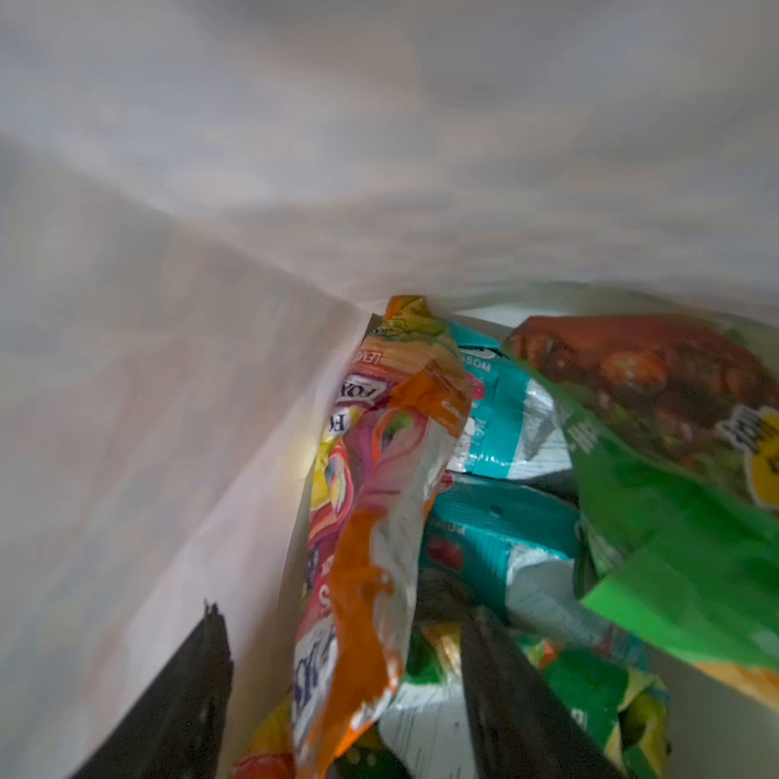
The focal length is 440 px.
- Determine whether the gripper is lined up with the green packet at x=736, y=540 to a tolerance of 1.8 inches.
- No.
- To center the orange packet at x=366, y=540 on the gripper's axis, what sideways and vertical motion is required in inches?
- Right 0.2 inches / up 0.2 inches.
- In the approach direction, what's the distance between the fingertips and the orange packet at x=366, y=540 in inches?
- 0.8 inches.
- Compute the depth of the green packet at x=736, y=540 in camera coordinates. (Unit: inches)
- 3.6 inches.
